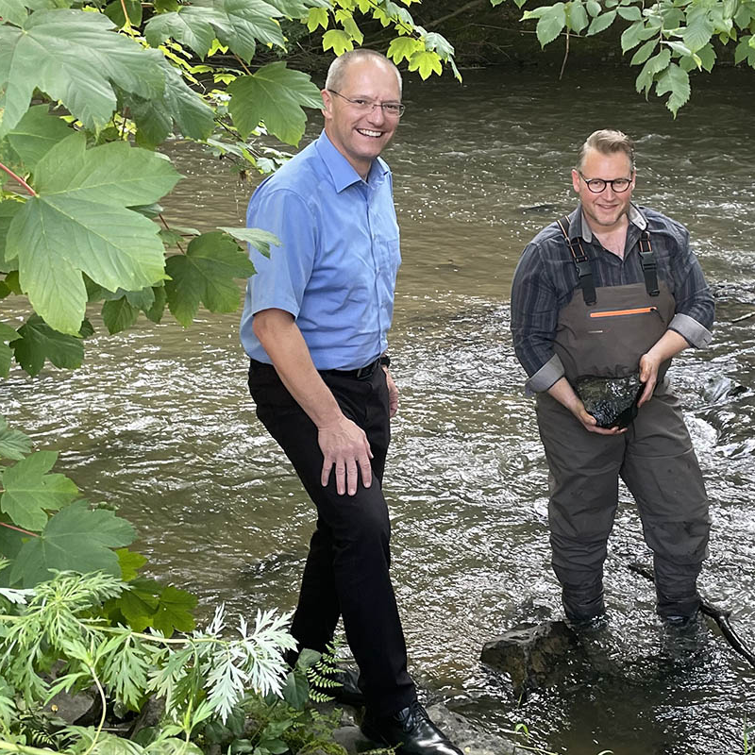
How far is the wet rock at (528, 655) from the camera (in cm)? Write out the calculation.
Edges: (479, 660), (577, 638)
Actual size: about 40.6 cm
Apparent size = sqrt((577 - 479)^2 + (660 - 638)^2) = 100 px
Focal length: about 1120 px
Distance from the camera = focal length * actual size / apparent size = 1120 * 40.6 / 100 = 454.7 cm
